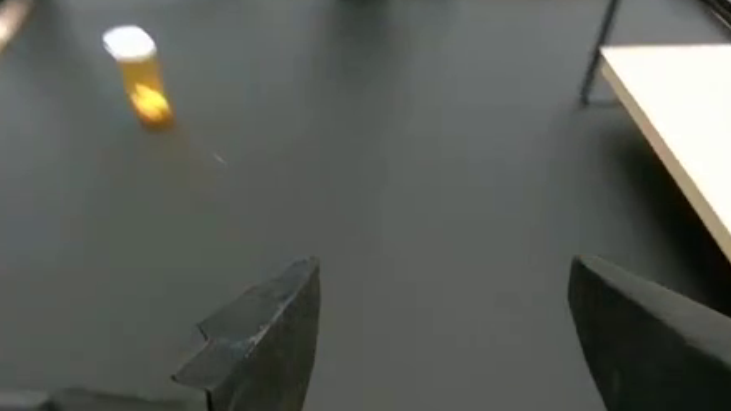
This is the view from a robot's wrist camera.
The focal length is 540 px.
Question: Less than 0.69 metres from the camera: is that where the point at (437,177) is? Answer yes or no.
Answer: yes

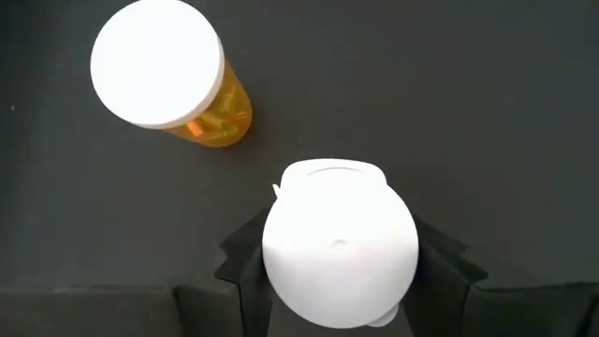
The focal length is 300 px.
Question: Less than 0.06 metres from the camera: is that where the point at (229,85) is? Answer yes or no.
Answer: no

